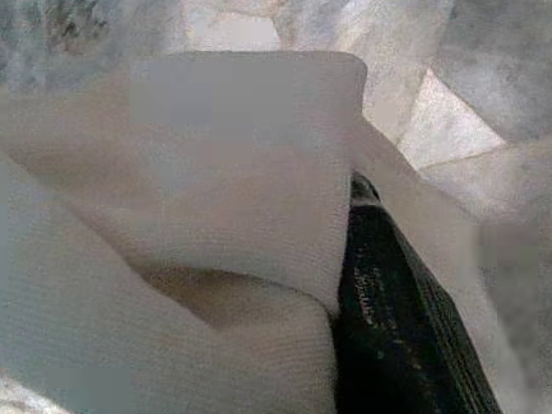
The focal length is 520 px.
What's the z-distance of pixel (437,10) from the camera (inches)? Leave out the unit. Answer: 31.7
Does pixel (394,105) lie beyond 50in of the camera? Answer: no
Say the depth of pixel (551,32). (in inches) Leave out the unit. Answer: 29.2
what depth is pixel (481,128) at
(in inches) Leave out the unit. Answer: 28.8
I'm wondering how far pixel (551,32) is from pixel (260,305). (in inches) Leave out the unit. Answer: 33.1
